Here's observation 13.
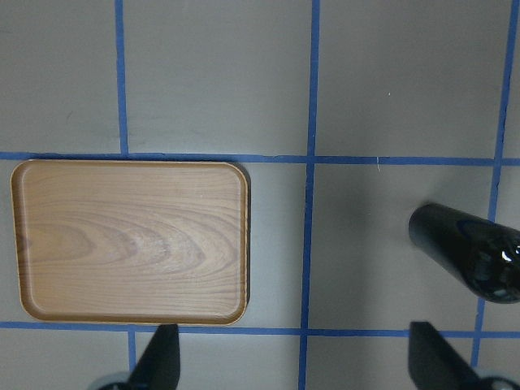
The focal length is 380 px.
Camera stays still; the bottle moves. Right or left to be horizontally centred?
left

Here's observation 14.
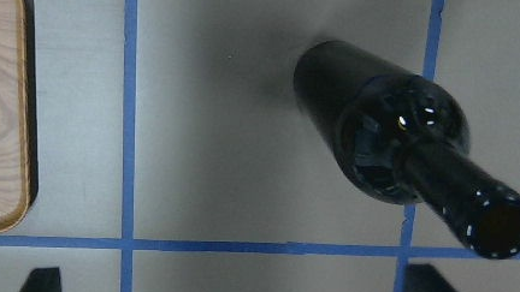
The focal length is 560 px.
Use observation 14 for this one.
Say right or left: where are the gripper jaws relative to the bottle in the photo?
left

